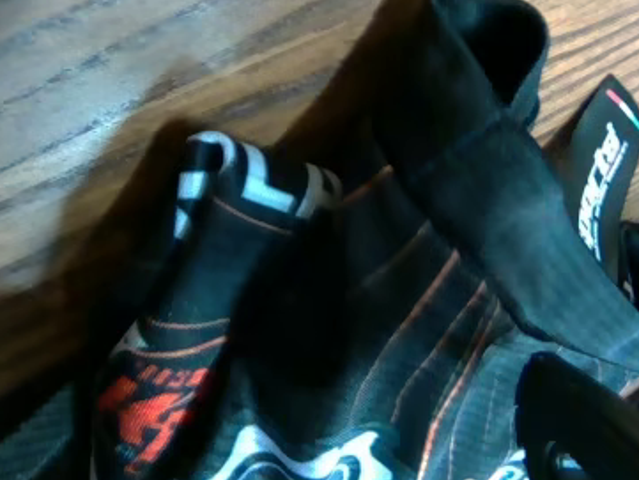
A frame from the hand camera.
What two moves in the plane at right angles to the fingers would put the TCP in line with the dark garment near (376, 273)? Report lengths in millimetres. 9 mm right, 25 mm up
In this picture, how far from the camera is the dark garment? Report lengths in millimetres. 79 mm
